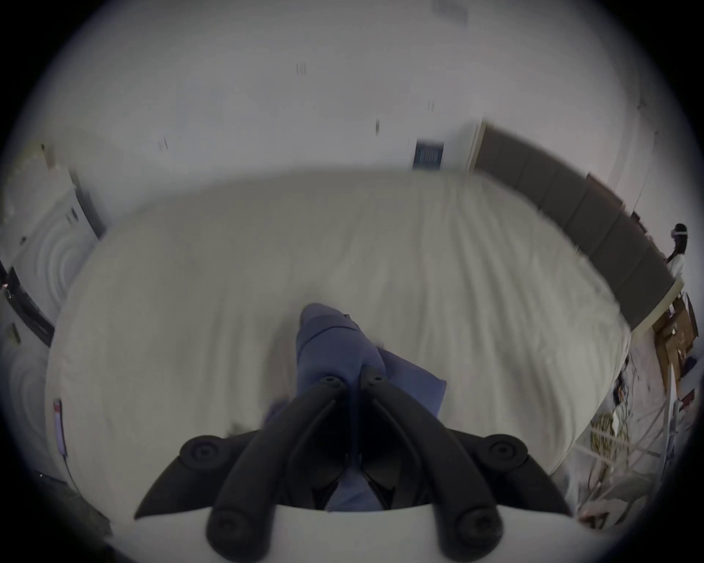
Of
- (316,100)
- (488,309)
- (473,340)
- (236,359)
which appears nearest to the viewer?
(236,359)

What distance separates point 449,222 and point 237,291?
529mm

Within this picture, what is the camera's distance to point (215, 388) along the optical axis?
0.23m

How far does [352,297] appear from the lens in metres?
0.34

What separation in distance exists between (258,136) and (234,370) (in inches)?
35.10

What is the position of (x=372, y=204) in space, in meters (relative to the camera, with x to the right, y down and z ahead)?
(0.058, -0.220, 0.562)

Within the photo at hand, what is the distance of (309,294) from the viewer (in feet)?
1.12

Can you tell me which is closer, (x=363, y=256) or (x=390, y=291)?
(x=390, y=291)

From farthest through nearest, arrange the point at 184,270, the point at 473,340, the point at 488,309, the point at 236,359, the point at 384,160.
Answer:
the point at 384,160 → the point at 184,270 → the point at 488,309 → the point at 473,340 → the point at 236,359

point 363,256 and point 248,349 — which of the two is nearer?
point 248,349

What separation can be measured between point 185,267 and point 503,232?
83.9cm

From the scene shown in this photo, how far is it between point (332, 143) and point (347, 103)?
0.660 feet

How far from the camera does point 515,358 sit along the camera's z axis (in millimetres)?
269

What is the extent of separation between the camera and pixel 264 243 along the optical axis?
1.411 ft

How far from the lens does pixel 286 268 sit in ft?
1.25

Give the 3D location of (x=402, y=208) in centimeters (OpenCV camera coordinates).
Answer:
(14.0, -20.8, 55.1)

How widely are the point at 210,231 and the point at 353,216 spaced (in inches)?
15.26

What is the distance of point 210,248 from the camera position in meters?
0.42

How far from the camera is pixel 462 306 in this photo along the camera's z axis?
0.34 meters

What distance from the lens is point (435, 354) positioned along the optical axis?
280 mm

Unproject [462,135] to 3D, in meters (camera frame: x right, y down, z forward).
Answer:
(0.616, -0.819, 0.872)

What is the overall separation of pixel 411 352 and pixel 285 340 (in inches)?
7.22
